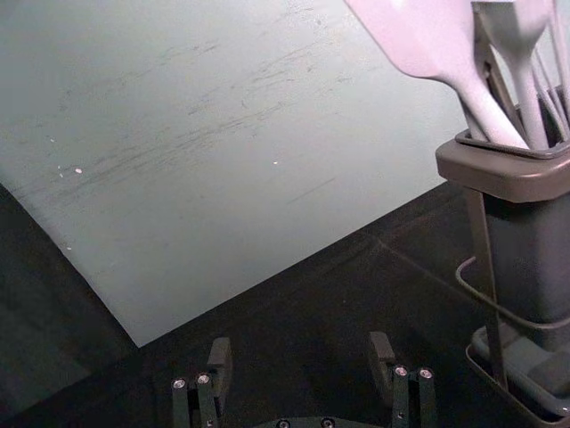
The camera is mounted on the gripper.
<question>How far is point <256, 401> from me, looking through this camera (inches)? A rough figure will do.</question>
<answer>That's 15 inches.</answer>
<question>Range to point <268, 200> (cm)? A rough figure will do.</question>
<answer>73 centimetres from the camera.</answer>
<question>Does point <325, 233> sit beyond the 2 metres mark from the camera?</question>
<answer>no</answer>
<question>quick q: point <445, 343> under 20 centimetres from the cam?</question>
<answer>no</answer>
